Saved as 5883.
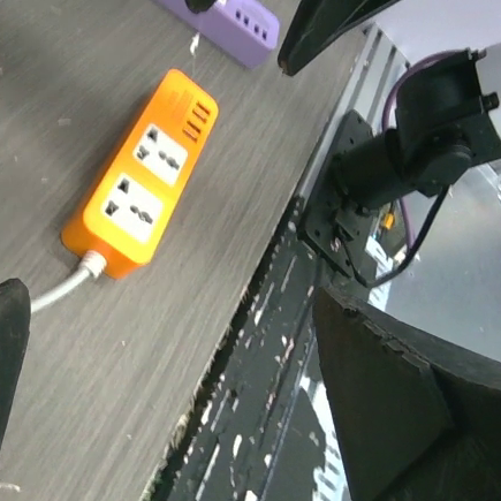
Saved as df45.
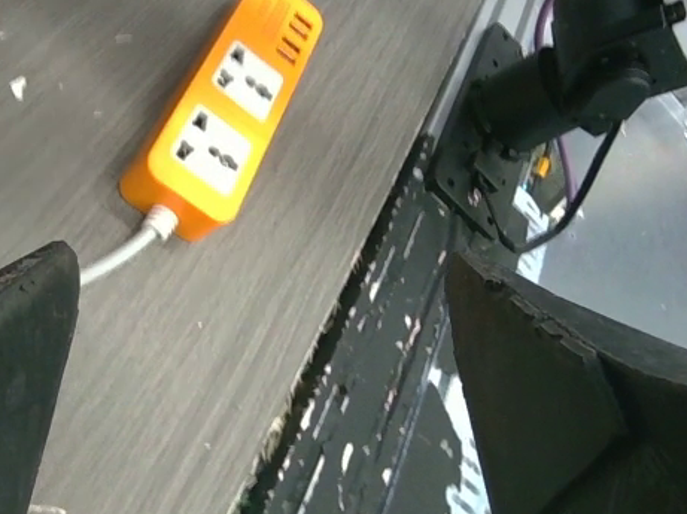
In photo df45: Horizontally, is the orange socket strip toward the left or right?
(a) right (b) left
(b) left

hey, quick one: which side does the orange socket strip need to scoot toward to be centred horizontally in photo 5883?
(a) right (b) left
(a) right

